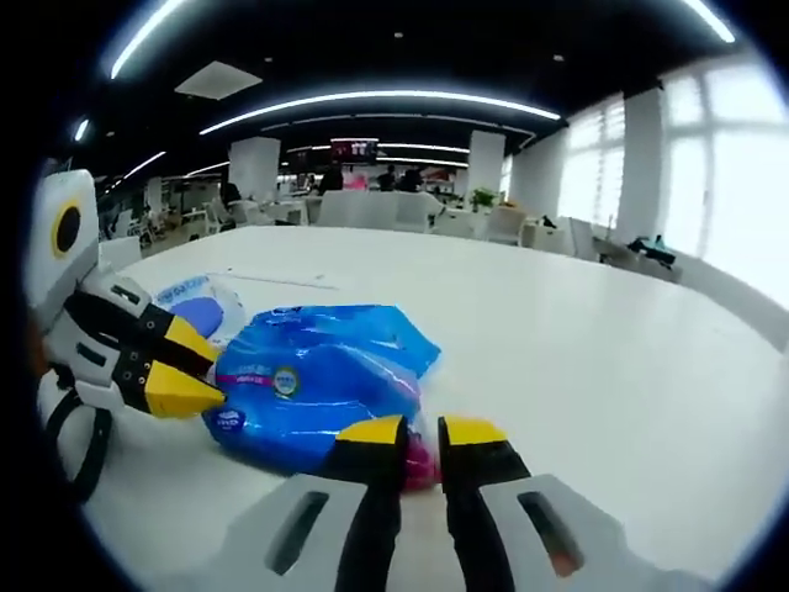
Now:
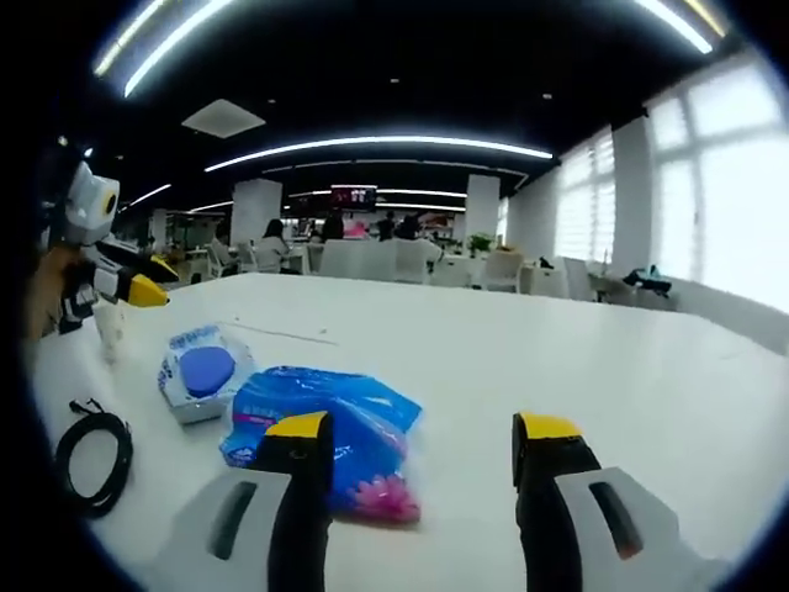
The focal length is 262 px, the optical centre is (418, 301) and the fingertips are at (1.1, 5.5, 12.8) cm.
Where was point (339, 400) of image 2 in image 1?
[341, 345]
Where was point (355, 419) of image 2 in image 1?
[360, 366]
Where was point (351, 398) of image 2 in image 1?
[356, 342]
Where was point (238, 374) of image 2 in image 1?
[226, 323]
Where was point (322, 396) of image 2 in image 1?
[322, 345]
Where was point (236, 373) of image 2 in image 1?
[224, 322]
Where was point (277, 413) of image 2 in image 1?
[270, 369]
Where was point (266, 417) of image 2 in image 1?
[256, 374]
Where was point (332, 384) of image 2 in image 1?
[333, 330]
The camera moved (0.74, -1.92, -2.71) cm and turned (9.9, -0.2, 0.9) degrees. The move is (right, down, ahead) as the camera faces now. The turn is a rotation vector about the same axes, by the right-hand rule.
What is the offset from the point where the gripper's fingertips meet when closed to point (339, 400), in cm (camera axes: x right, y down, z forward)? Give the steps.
Same point in image 1: (341, 345)
Lens distortion: too large to triangulate
Depth ≈ 14.9 cm
Right of the camera ≈ -4.9 cm
Down from the camera ≈ 6.1 cm
Offset = (right, down, depth) − fingertips = (-4.9, 6.1, 14.9) − (1.1, 5.5, 12.8) = (-6.0, 0.6, 2.1) cm
Would the fingertips close on that exact spot? no
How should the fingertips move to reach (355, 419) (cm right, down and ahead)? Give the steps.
Same point in image 1: (360, 366)
Lens distortion: small
Without the rotation = (360, 366) rotated by (-9.9, 0.2, -0.9) degrees = (359, 418)
Shift in x = 359 − 355 = 4 px, too small to triangulate
Depth ≈ 13.9 cm
Right of the camera ≈ -3.7 cm
Down from the camera ≈ 6.9 cm
Offset = (right, down, depth) − fingertips = (-3.7, 6.9, 13.9) − (1.1, 5.5, 12.8) = (-4.8, 1.4, 1.1) cm
Would the fingertips close on that exact spot? maybe
